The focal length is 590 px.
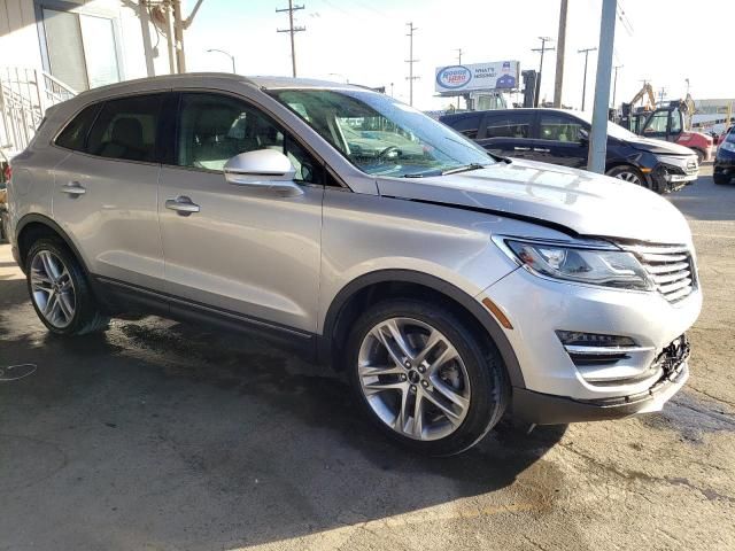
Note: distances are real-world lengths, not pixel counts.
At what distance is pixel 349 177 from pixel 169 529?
70.6 inches

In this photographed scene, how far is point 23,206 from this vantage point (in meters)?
4.44

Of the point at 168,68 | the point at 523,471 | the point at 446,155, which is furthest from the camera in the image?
the point at 168,68

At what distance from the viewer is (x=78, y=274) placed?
4320 mm

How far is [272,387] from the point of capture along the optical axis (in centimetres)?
375

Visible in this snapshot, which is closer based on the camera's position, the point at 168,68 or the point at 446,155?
the point at 446,155

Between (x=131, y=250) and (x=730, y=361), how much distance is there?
13.4 ft

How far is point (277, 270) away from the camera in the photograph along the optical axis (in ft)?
10.5

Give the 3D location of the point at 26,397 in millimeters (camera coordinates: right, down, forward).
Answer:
(-2082, 748, 3619)

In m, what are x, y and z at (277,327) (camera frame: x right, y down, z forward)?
(-0.50, 0.29, 3.29)

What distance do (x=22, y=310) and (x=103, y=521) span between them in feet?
11.4

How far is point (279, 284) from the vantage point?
3209 mm

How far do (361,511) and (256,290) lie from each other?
4.37 ft

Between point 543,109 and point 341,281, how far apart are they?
8874mm

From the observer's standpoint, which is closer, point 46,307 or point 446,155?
point 446,155

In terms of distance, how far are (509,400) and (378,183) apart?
1.20m

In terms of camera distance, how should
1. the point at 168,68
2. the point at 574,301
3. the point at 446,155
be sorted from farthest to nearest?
the point at 168,68 > the point at 446,155 > the point at 574,301

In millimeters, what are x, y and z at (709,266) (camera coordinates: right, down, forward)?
(3717, -94, 6438)

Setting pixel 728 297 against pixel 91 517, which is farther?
pixel 728 297

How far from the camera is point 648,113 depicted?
21.9m

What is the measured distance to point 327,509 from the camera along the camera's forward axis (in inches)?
102

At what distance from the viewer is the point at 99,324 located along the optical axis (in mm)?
4566

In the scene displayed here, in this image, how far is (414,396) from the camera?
9.66ft
